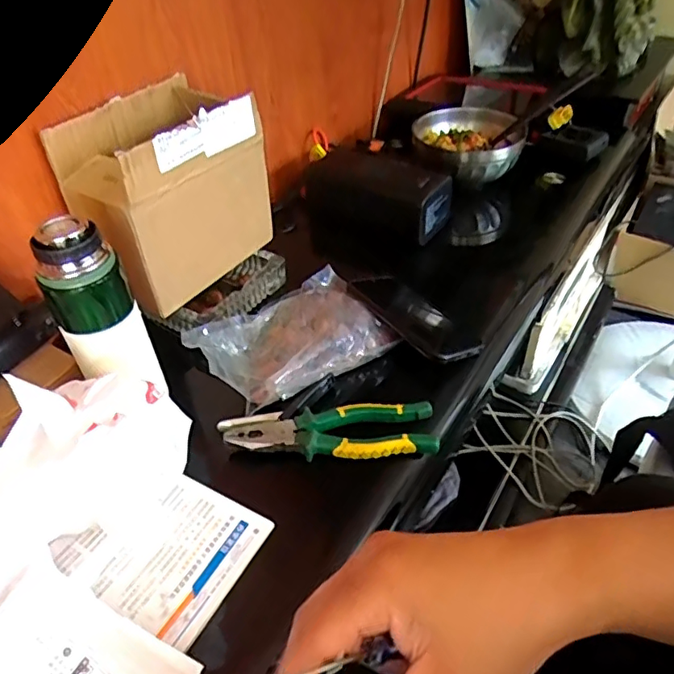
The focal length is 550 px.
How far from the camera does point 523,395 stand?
3.171 ft

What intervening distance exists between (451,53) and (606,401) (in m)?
0.809

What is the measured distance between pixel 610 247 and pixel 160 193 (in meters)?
0.935

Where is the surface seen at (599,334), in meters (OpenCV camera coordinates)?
(0.514, -0.004, 1.085)

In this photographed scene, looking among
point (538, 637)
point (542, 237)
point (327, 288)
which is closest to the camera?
point (538, 637)

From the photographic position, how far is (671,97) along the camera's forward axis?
1.445m

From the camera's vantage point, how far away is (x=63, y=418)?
0.407 meters

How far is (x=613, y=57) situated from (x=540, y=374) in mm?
635

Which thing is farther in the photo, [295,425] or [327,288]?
[327,288]

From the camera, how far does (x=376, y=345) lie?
586mm

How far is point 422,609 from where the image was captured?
9.50 inches

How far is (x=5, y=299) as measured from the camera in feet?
1.694

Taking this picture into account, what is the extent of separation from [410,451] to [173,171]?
35.0 cm

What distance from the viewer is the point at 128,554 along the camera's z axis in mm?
445

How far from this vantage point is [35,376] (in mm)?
547

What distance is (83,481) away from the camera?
1.455ft

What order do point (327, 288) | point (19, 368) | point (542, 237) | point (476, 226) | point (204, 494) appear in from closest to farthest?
point (204, 494) → point (19, 368) → point (327, 288) → point (476, 226) → point (542, 237)

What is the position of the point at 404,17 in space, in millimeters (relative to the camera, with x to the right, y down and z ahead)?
(124, -587, 1016)

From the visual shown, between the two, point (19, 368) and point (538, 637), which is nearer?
point (538, 637)

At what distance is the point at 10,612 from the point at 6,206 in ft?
1.187

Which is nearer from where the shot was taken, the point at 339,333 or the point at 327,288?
the point at 339,333

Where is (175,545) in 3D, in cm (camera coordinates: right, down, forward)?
(-13.2, 17.0, 45.2)

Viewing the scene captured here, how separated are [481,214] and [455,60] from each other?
557mm
